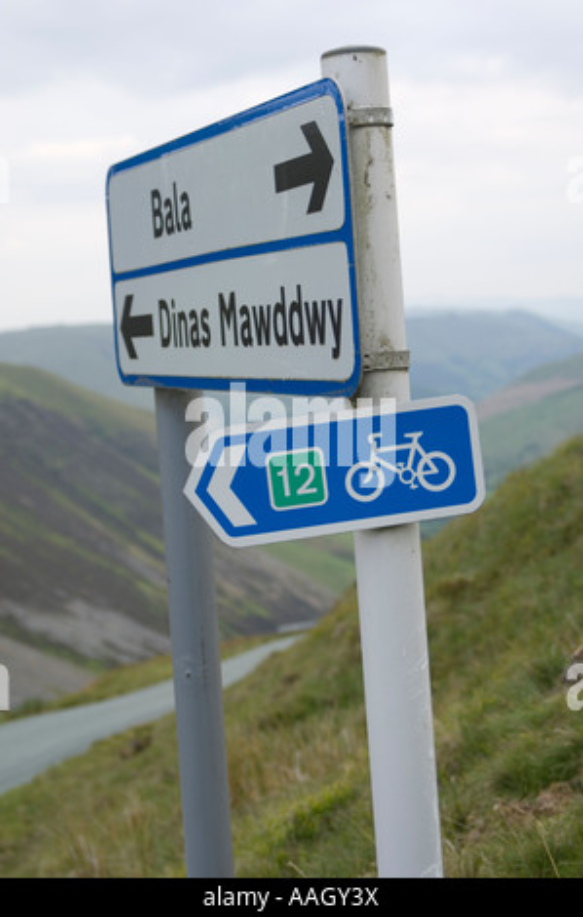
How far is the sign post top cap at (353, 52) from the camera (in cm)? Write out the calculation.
Edges: (320, 55), (385, 50)
Real size: about 13.0 cm
Size in pixels = sqrt((385 - 320)^2 + (55 - 50)^2) = 65 px
Focal length: about 1030 px
Depth = focal length * real size / size in pixels = 1030 * 13.0 / 65 = 206.0 cm
